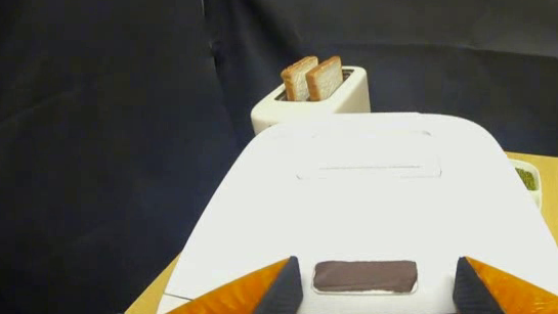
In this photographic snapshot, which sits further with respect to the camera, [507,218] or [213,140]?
[213,140]

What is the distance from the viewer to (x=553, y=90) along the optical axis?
1.489 feet

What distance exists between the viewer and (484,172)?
0.194 metres

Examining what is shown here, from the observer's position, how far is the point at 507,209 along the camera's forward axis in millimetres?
163

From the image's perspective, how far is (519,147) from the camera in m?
0.554

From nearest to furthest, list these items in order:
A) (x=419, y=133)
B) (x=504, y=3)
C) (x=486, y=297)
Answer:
1. (x=486, y=297)
2. (x=419, y=133)
3. (x=504, y=3)

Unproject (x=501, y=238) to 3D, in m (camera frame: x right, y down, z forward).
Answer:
(0.120, 0.057, 0.147)

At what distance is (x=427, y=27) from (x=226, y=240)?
21.89 inches

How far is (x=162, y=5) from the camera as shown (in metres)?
0.596

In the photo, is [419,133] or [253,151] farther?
[253,151]

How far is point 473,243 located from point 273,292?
11.3 centimetres

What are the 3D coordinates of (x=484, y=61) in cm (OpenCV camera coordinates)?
(38.1, -20.9, 50.4)

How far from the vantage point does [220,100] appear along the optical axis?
775 millimetres

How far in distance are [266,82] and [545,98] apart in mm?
614

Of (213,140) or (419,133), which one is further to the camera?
(213,140)

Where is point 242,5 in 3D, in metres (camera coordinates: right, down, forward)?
(-0.107, -0.373, 0.662)

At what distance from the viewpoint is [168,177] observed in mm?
748

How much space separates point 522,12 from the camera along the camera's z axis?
16.38 inches

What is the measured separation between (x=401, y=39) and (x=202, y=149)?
533mm

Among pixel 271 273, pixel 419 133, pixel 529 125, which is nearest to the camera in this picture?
pixel 271 273

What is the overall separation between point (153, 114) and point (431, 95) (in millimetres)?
595

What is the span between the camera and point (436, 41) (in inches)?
20.86

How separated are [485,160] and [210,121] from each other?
26.22 inches
